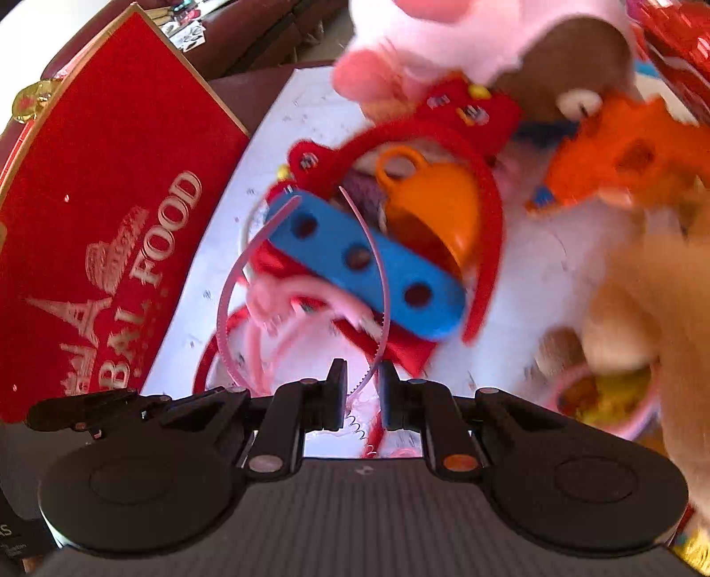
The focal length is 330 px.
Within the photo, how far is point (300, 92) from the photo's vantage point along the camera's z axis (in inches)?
13.45

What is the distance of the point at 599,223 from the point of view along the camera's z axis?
18.9cm

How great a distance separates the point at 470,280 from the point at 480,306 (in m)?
0.034

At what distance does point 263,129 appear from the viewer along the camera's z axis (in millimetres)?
335

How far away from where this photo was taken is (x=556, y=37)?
116 millimetres

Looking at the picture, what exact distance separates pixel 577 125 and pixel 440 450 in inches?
8.41

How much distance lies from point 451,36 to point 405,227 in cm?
11.5

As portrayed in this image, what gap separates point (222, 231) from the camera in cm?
30.0

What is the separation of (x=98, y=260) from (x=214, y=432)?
0.261m

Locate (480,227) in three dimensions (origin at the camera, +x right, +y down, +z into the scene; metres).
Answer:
(0.060, -0.032, 0.160)

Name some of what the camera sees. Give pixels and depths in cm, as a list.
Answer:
- fuzzy red headband (488,221): 15.7 cm
- orange toy (621,150): 13.7 cm

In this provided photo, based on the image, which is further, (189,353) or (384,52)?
(189,353)

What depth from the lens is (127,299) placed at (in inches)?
10.22

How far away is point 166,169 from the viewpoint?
0.852ft

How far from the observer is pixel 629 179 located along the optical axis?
13.7 centimetres

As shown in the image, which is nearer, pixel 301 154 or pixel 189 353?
pixel 301 154

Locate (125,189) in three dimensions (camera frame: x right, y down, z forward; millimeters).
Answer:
(-209, -87, 227)

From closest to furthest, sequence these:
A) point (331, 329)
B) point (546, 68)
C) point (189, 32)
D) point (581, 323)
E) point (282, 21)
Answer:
point (546, 68)
point (581, 323)
point (331, 329)
point (189, 32)
point (282, 21)
